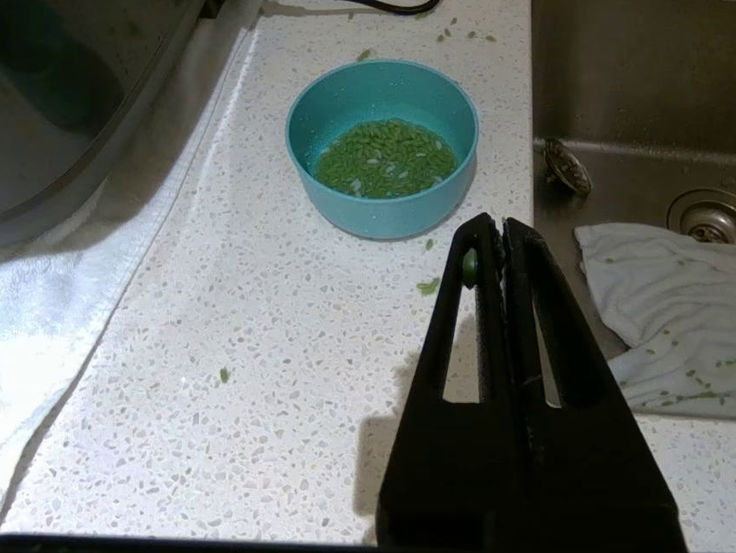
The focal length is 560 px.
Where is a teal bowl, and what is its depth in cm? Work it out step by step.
Location: (372, 89)
Edges: (288, 149), (475, 149)
Size in the image = 475 - 288 = 187 px
Physical size ≈ 10.4 cm
Distance from the camera = focal length × physical size / size in the image = 560 × 10.4 / 187 = 31.1 cm
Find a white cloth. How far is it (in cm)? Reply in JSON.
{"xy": [1, 316], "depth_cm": 28.5}
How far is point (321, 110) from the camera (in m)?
0.328
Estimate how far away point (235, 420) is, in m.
0.267
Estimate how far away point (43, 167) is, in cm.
23.9
